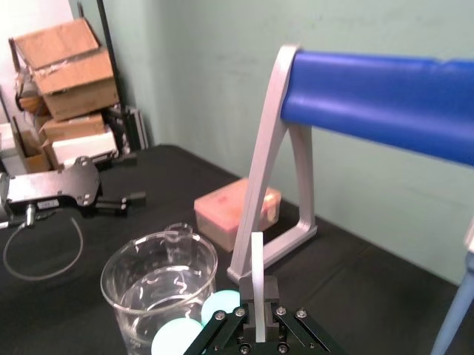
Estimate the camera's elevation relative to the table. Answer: 0.291 m
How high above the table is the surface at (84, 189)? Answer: 0.124 m
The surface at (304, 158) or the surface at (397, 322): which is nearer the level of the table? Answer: the surface at (397, 322)
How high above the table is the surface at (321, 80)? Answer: 0.246 m
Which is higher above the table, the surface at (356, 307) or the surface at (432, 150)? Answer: the surface at (432, 150)
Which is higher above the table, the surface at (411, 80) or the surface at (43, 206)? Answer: the surface at (411, 80)
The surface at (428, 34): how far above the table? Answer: 0.274 m
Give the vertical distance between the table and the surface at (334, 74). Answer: 0.252 m
